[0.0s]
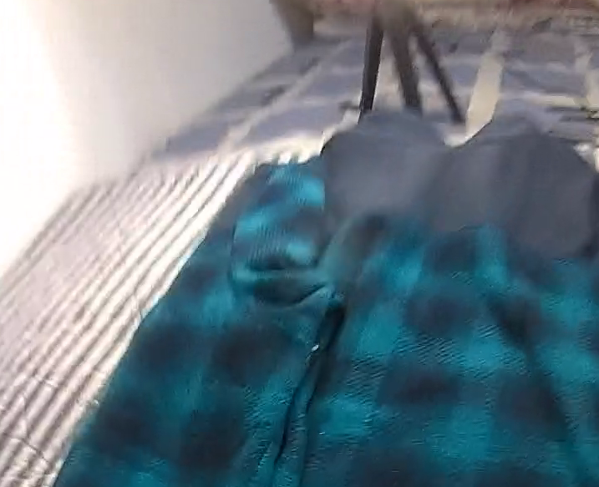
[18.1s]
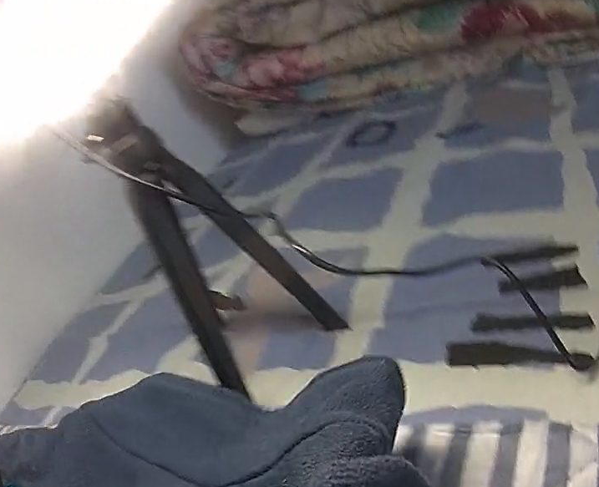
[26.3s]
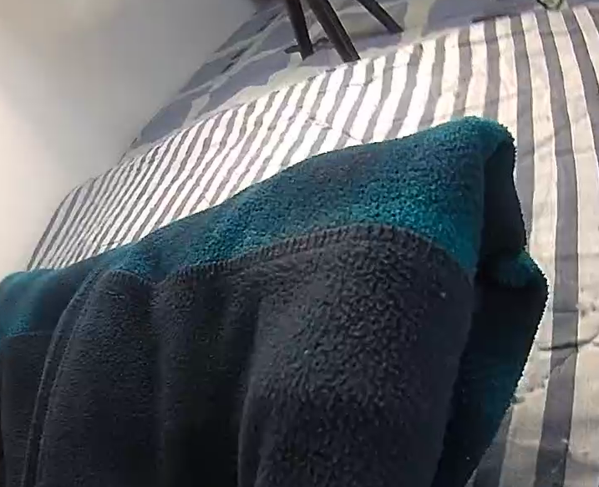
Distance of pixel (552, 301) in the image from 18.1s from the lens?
About 10.5 inches.
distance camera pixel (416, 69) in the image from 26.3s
About 15.8 inches.
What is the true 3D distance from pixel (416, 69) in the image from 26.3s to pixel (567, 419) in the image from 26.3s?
About 12.5 inches.
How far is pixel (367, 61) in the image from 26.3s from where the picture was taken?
About 17.8 inches.
